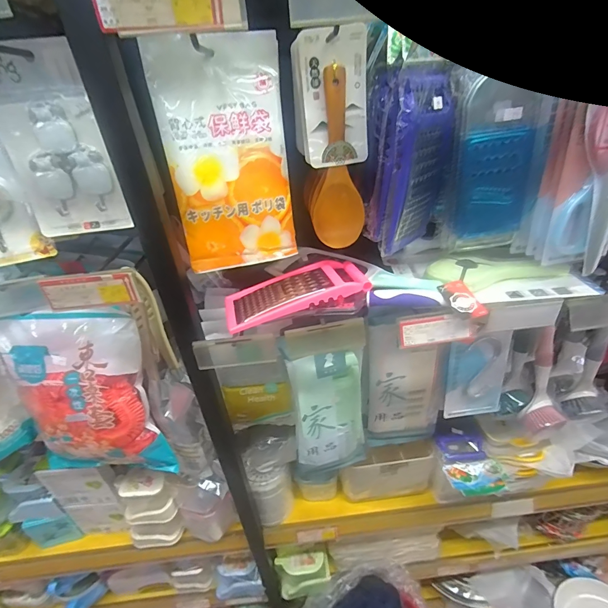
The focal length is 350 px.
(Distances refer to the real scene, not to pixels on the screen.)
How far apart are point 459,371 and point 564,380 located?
0.24m

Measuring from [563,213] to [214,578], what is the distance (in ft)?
3.68

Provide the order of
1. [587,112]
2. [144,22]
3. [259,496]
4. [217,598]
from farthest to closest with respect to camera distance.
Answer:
[217,598], [259,496], [587,112], [144,22]

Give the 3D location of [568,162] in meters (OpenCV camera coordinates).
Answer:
(0.312, -0.167, 0.414)

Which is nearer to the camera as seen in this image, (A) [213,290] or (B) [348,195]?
(B) [348,195]

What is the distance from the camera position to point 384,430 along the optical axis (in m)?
0.70

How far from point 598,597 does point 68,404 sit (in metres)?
1.46

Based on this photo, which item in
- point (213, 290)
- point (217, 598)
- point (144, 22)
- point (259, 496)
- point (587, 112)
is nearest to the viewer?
point (144, 22)

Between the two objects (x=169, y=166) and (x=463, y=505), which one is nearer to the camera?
(x=169, y=166)

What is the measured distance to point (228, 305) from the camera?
0.52 metres

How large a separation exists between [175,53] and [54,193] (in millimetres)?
211

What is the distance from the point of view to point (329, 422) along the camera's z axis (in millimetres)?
604

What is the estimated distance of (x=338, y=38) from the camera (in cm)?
38.3

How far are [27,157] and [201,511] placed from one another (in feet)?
2.26

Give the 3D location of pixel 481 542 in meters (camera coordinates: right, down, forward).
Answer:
(0.472, 0.635, 0.935)

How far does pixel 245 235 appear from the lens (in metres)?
0.47

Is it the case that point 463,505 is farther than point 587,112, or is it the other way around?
point 463,505

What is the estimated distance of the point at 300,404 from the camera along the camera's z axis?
1.853 feet

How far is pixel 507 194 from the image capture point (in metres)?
0.47

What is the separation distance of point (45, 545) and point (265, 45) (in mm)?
1068

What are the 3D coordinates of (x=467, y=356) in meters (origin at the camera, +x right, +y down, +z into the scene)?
(0.268, 0.085, 0.574)

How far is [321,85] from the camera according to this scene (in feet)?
1.34

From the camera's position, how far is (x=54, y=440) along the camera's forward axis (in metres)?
0.56
